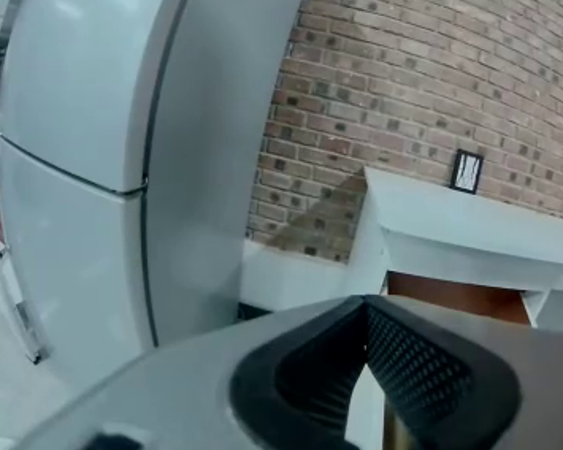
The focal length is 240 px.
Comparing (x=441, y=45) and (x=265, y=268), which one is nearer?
(x=441, y=45)

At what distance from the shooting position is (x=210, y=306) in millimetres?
753

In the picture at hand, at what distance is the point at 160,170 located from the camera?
382 mm

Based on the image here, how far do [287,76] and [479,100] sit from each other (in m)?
0.71

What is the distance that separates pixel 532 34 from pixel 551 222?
772mm

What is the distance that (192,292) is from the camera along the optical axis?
615 mm

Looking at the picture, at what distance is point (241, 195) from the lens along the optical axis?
76.8 cm

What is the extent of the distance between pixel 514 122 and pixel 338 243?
0.84 meters

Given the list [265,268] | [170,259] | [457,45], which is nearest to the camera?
[170,259]

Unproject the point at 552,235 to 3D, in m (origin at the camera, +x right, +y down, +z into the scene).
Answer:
(0.603, 0.059, 0.329)

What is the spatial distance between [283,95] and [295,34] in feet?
0.76

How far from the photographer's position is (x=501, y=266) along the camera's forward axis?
249mm

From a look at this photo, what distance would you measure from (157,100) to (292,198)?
0.62m

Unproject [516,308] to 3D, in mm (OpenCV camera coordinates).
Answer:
(411, 182, 304)

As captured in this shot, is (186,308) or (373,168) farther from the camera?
(373,168)

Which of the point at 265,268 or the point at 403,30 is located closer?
the point at 403,30

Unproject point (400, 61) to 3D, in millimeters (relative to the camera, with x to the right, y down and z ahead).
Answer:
(376, -557, 616)

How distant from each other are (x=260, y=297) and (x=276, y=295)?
73mm

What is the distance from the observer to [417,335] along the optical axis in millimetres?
67

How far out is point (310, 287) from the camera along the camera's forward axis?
986mm

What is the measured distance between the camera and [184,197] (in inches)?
18.73

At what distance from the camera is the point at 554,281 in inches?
9.10

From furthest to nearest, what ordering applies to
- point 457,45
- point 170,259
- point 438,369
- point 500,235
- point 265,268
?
1. point 265,268
2. point 457,45
3. point 170,259
4. point 500,235
5. point 438,369
